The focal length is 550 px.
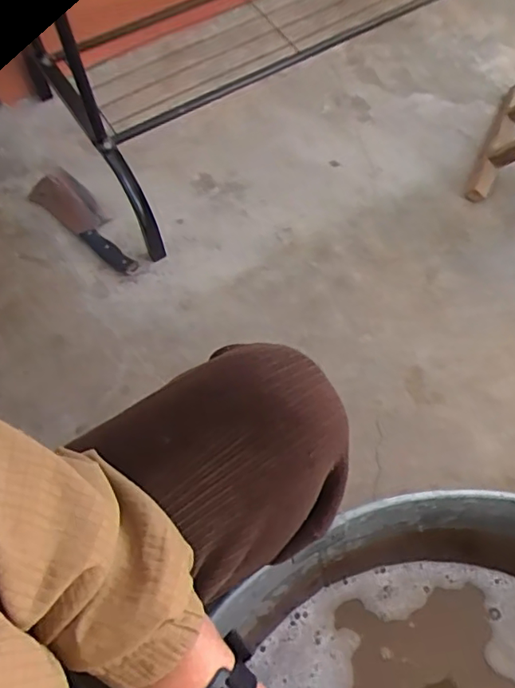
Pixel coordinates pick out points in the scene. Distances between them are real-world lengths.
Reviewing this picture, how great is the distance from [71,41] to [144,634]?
725 millimetres

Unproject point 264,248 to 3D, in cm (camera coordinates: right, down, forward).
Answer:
(1.2, -17.1, 99.0)

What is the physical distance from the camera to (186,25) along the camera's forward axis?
1177 mm

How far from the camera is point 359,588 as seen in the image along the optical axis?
66.4 cm

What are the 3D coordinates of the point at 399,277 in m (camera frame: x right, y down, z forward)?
(0.240, -0.112, 0.934)

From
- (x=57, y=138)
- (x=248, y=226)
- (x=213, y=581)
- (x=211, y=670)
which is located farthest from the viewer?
(x=57, y=138)

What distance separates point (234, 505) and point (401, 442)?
505mm

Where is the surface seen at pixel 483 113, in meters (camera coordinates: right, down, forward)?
(0.447, -0.454, 1.092)

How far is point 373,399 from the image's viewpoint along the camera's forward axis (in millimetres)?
829

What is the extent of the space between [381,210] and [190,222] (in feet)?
1.174

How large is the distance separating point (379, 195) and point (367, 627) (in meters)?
0.741

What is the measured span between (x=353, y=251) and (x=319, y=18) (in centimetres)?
46.8

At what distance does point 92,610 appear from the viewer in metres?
0.328

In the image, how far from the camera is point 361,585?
665mm

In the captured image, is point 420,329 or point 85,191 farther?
point 85,191

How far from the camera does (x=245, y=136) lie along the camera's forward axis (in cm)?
103.5

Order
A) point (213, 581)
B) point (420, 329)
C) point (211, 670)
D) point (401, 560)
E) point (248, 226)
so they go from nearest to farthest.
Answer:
point (211, 670) < point (213, 581) < point (401, 560) < point (420, 329) < point (248, 226)

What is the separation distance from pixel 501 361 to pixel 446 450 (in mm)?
173

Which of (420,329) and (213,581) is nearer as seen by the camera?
(213,581)

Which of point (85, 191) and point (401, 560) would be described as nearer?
point (401, 560)

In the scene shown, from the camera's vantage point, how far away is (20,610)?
0.293m

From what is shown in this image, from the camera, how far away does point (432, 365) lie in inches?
33.79

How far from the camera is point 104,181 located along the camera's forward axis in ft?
3.540
